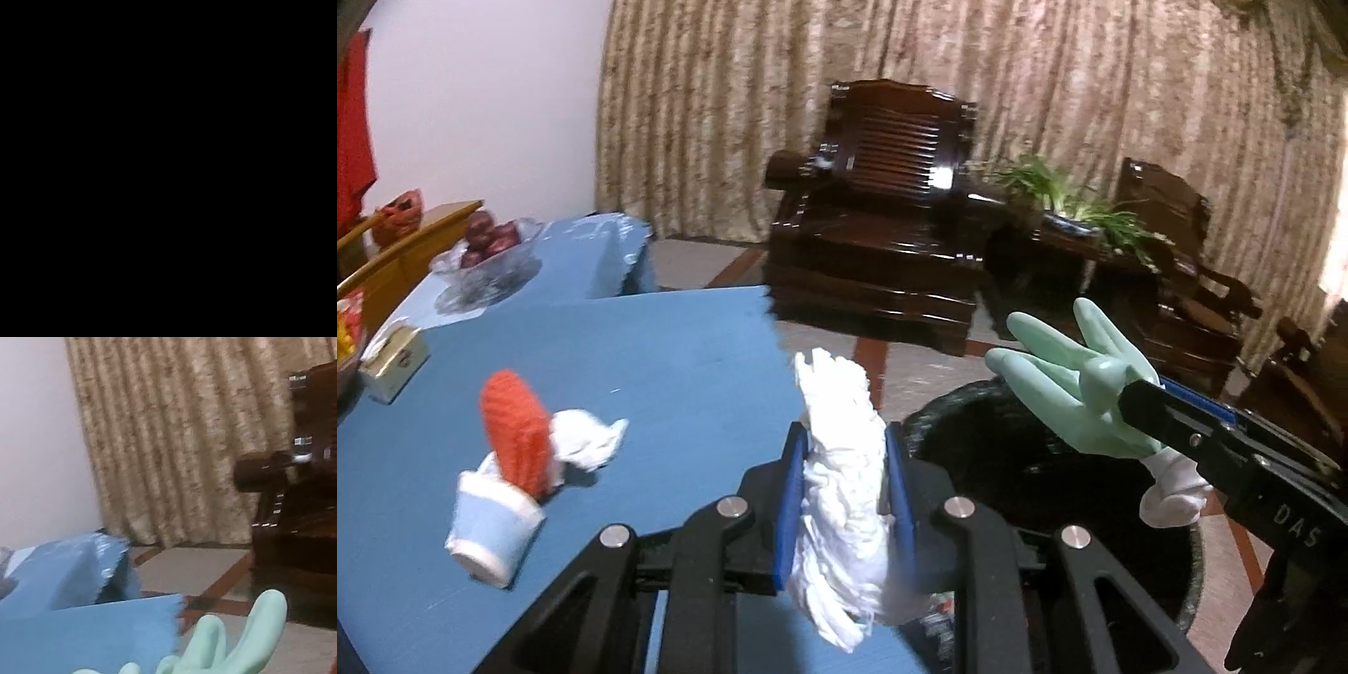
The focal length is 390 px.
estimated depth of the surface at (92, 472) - 287 centimeters
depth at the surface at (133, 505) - 273 centimeters
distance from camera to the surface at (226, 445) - 228 centimeters
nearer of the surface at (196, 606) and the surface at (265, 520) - the surface at (265, 520)
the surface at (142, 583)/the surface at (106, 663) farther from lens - the surface at (142, 583)
